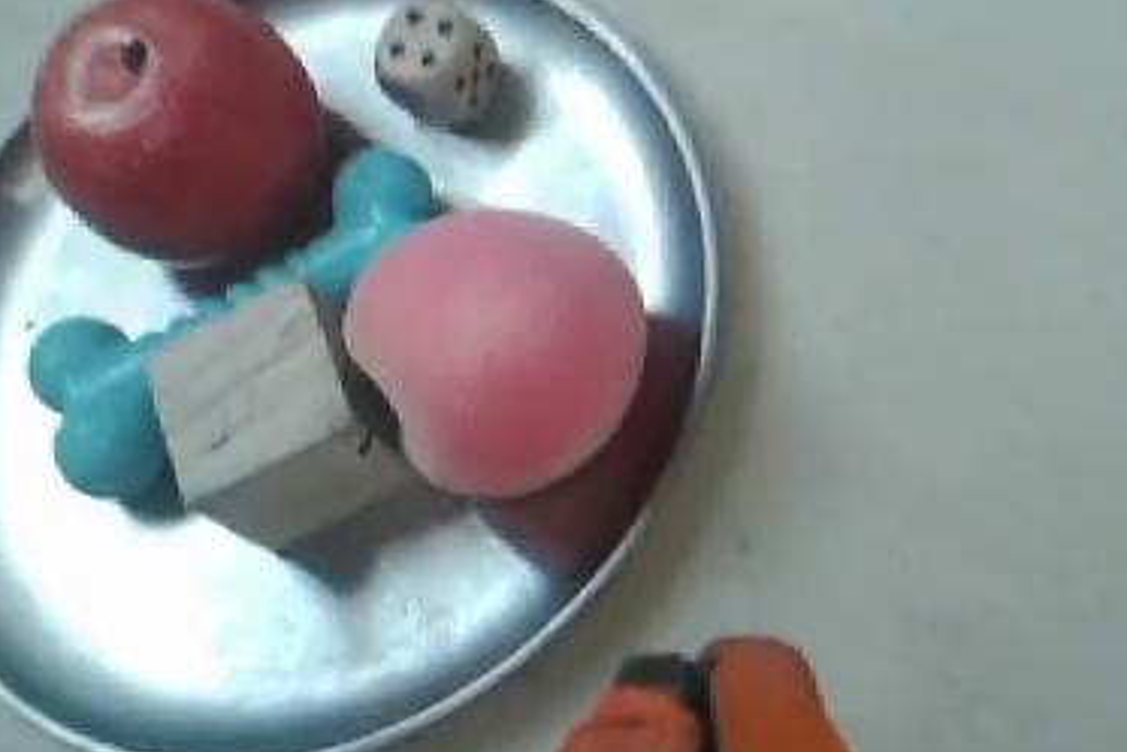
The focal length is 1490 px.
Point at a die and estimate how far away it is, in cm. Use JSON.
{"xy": [439, 67], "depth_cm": 45.4}
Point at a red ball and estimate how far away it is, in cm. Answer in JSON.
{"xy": [179, 113], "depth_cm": 42.1}
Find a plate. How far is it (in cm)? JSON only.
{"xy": [170, 647], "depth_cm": 43.6}
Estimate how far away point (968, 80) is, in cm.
45.3
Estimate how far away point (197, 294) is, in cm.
48.0
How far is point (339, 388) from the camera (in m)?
0.40
